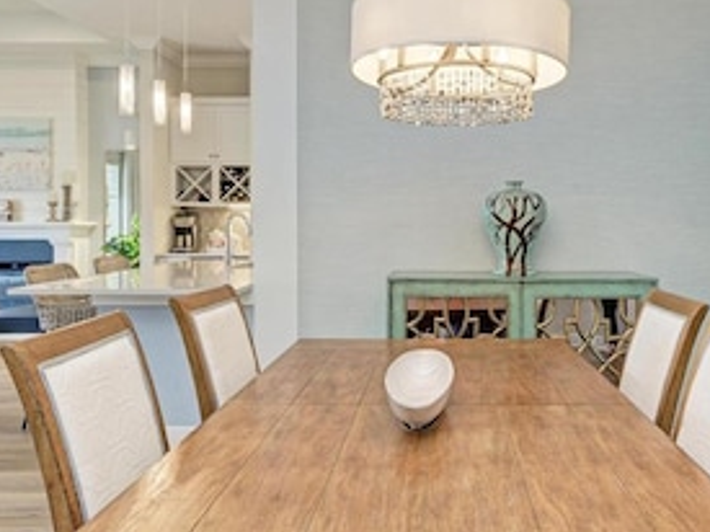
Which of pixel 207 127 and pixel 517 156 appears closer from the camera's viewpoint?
pixel 517 156

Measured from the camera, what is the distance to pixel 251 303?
3684mm

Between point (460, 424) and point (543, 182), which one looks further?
point (543, 182)

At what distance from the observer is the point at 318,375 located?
80.0 inches

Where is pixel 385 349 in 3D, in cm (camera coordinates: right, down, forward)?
(11, 26, 239)

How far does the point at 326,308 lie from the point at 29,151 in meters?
4.75

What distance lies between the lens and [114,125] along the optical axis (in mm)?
7417

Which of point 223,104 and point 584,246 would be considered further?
point 223,104

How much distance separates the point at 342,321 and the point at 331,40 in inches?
53.3

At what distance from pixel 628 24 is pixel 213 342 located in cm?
252

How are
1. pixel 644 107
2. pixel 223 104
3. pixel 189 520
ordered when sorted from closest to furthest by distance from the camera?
pixel 189 520 < pixel 644 107 < pixel 223 104

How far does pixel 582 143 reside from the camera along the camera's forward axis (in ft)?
11.4

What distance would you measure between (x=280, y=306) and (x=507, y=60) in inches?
81.0

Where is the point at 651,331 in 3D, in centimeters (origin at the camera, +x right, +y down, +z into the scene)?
(86, 19, 206)

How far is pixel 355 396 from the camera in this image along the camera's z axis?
181 centimetres

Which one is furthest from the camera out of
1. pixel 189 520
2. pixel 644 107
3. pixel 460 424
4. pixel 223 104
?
pixel 223 104

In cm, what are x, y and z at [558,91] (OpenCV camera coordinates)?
(99, -85, 345)

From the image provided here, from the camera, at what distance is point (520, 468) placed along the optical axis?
1275 mm

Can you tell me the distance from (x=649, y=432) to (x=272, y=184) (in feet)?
8.00

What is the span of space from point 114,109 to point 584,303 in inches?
218

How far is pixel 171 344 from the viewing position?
150 inches

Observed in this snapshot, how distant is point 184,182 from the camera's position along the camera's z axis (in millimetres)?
7221

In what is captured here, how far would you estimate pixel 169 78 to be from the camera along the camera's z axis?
7.41m
